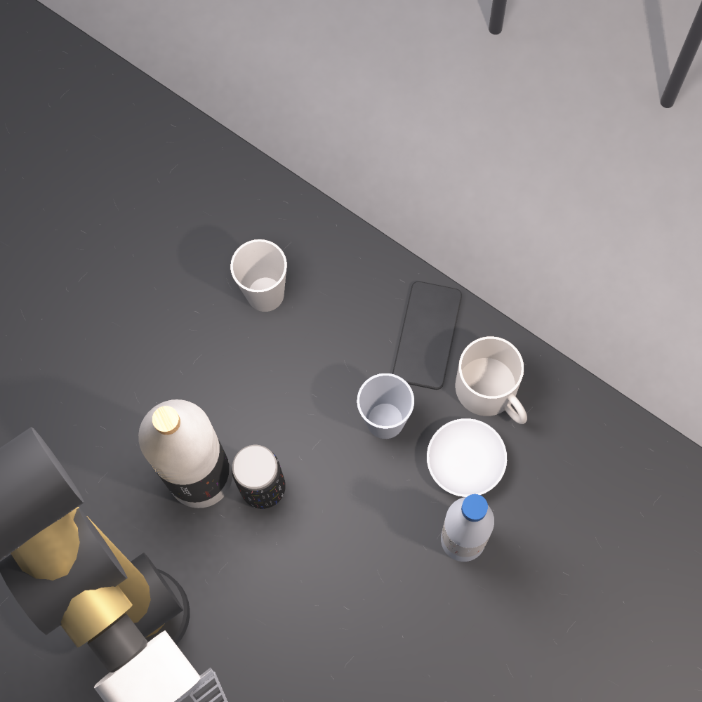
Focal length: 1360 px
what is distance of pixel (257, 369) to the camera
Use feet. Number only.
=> 6.2
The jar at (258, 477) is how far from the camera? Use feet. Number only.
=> 5.6
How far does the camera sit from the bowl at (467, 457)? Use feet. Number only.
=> 6.0
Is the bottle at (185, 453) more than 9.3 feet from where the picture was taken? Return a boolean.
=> false
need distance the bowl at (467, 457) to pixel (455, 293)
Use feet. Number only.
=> 0.8
